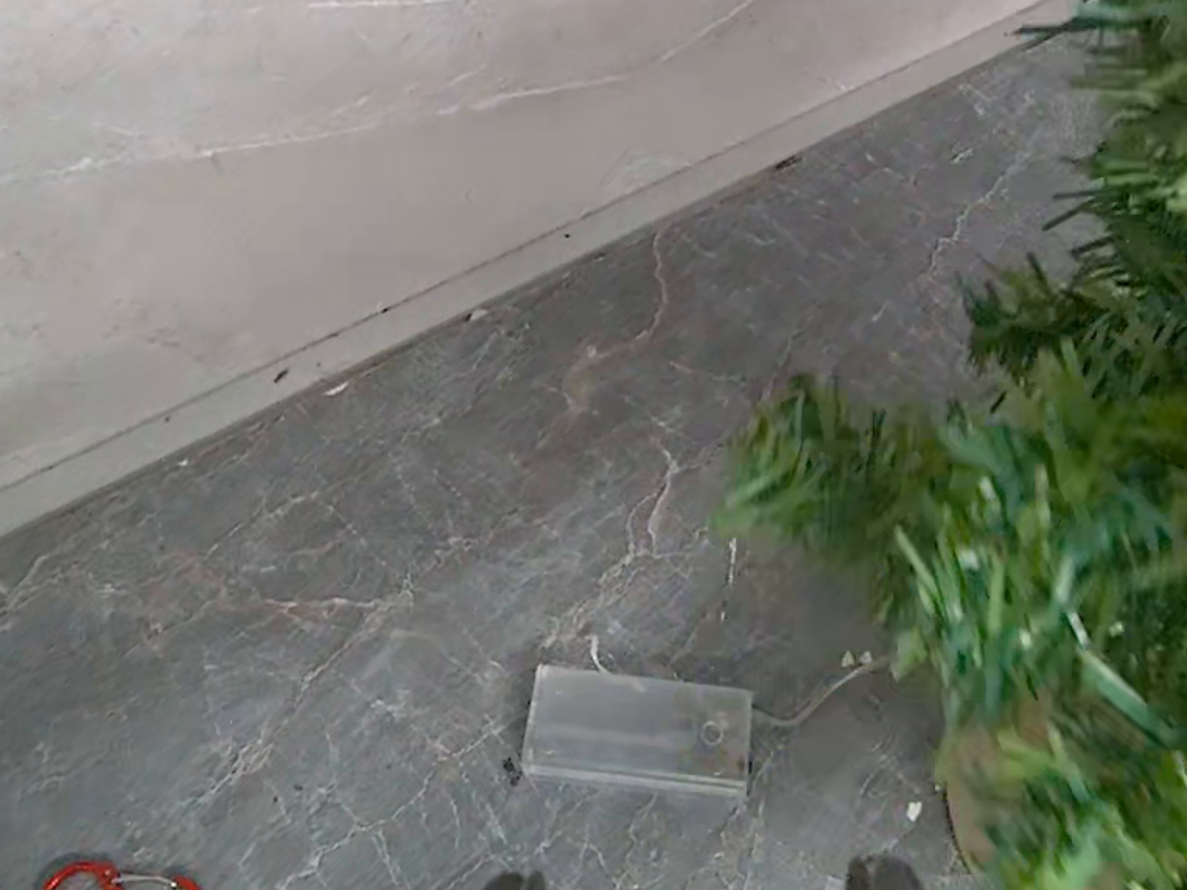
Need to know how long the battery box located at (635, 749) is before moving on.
82mm.

